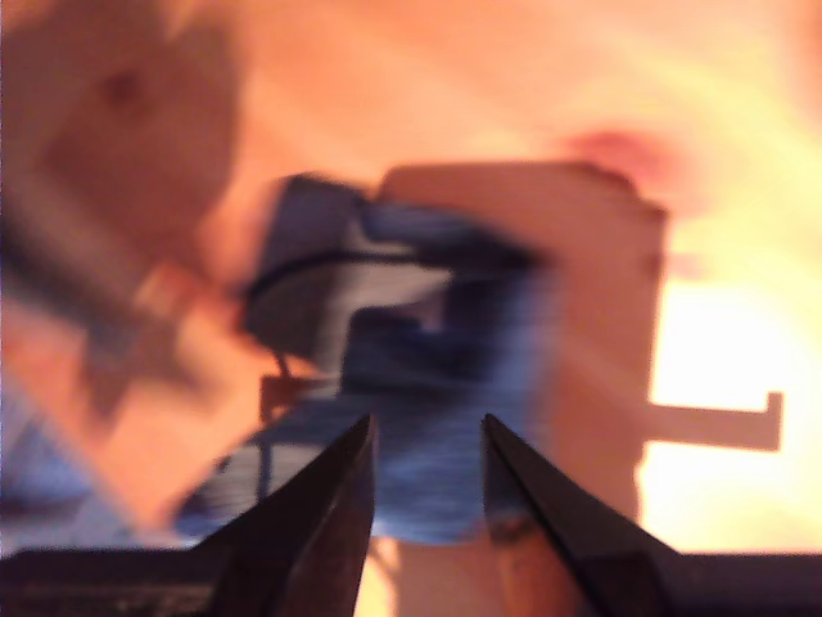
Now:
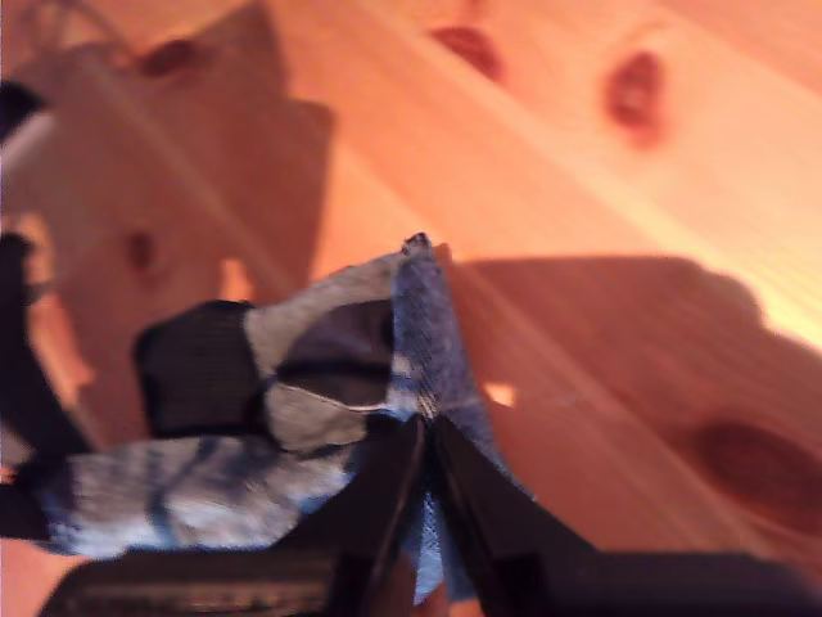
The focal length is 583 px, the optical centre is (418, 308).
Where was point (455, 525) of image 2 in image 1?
on the gripper
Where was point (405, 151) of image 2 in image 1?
out of view
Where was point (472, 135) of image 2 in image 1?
out of view
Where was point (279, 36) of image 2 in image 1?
out of view
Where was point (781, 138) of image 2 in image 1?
out of view
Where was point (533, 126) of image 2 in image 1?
out of view
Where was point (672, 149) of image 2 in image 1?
out of view
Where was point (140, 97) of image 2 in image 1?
out of view
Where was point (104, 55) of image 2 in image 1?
out of view
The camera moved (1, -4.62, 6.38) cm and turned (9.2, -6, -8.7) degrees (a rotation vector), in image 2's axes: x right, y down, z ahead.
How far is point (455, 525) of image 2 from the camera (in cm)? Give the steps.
Same point in image 1: it moves with the camera, so can't triangulate
Estimated depth: about 9.7 cm
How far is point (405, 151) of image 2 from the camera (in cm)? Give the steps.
Same point in image 1: out of view, so can't triangulate
Estimated depth: about 19.8 cm
